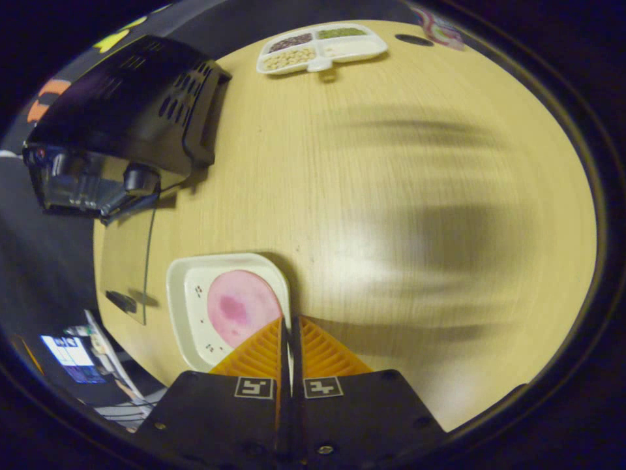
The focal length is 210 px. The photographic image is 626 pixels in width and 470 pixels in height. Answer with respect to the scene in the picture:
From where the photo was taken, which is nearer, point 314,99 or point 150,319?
point 314,99

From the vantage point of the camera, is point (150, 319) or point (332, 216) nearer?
point (332, 216)

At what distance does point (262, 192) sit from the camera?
0.168m

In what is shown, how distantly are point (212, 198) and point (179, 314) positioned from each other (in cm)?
14.7

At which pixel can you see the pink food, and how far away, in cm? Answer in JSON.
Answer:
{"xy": [240, 307], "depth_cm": 15.6}

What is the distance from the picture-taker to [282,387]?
66 mm

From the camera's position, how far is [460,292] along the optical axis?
0.111 meters

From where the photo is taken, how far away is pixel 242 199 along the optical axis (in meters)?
0.174

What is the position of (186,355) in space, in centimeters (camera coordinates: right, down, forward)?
(-13.8, 15.5, 16.6)

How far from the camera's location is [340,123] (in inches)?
5.82

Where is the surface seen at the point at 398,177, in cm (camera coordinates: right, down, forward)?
(6.0, -4.5, 13.2)

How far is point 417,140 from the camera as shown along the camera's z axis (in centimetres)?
12.7

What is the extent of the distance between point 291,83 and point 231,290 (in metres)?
0.244

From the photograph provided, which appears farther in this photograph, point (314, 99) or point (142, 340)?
point (142, 340)

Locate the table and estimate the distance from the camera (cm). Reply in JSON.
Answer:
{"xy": [392, 196], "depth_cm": 13.3}

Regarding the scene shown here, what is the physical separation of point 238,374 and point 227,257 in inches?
4.08

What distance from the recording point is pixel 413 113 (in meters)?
0.127

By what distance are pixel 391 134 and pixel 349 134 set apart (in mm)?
33

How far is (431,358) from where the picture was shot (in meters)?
0.110
